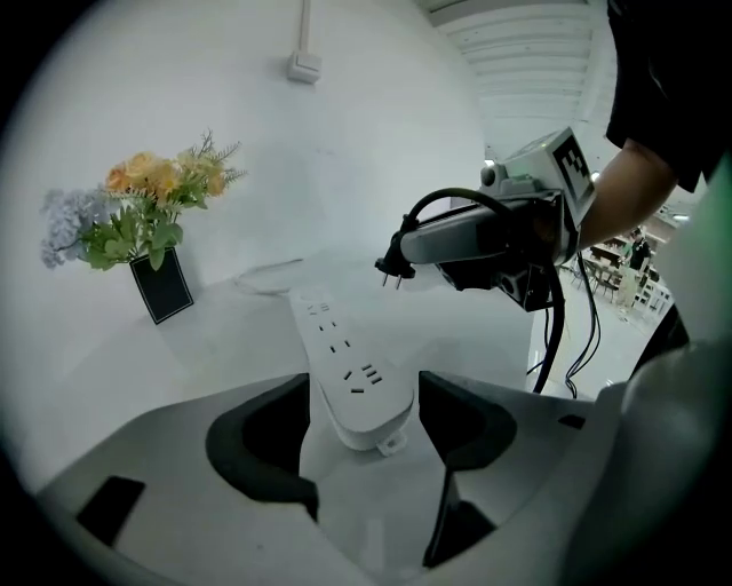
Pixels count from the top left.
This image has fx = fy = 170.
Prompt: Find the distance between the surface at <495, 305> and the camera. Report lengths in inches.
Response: Maybe 10.8 in.

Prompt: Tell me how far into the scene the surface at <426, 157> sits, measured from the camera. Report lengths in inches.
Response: 29.7 in.

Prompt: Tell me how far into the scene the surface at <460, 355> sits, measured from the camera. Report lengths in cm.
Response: 18.1 cm or so.

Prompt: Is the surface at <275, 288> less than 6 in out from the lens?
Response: No

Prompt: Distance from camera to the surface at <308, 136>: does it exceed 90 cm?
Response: No

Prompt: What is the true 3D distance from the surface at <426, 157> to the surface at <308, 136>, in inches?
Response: About 26.2 in.

